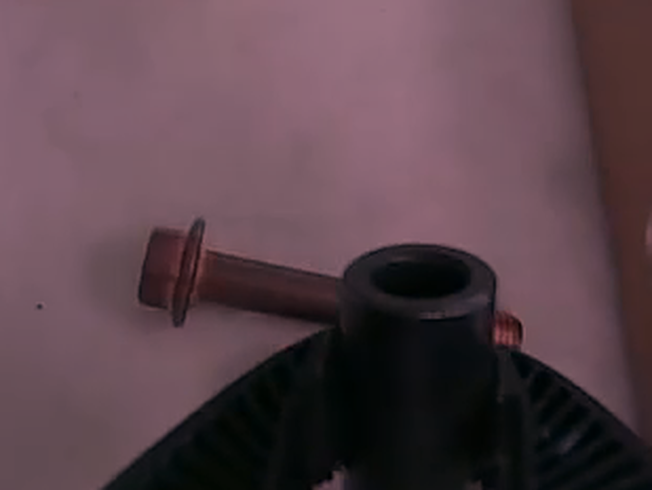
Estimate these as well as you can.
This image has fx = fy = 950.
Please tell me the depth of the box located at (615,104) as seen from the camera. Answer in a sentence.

Measured from the camera, the box located at (615,104) is 7.7 in away.

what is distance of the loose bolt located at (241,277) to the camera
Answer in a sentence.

The camera sees the loose bolt located at (241,277) at a depth of 7.0 in.

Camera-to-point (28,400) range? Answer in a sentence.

Point (28,400) has a depth from the camera of 7.0 in.

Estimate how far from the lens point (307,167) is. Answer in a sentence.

Seen from the camera, point (307,167) lies at a depth of 7.9 in.

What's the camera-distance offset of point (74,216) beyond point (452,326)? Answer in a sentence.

Behind point (452,326), at a greater camera distance, sits point (74,216), by 3.2 in.

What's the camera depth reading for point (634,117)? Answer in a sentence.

The distance between the lens and point (634,117) is 7.3 in.

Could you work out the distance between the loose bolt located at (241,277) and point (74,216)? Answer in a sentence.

Going straight from the loose bolt located at (241,277) to point (74,216) covers 1.4 in.

